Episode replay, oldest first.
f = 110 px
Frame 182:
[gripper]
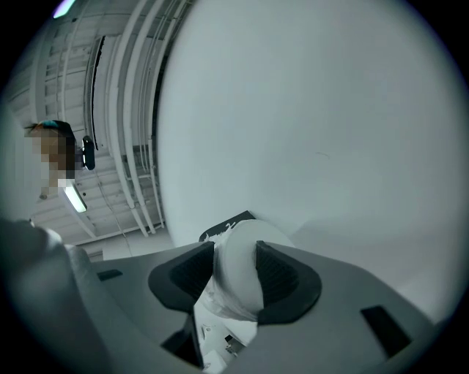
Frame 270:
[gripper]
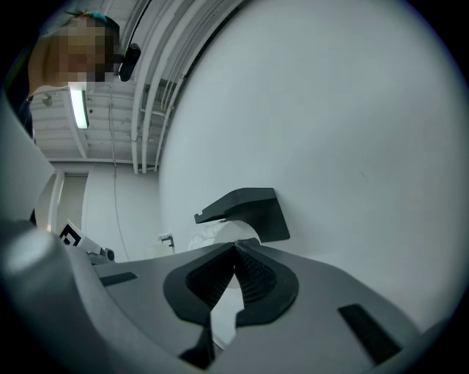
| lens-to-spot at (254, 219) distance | 22 centimeters |
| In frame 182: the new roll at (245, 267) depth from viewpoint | 10 centimeters |
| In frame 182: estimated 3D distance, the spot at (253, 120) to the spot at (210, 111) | 13 centimeters |
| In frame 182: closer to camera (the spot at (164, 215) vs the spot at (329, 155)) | the spot at (329, 155) |
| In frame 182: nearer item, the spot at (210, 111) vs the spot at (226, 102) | the spot at (226, 102) |
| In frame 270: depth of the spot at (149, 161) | 186 centimeters |
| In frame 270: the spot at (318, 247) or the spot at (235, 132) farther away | the spot at (235, 132) |
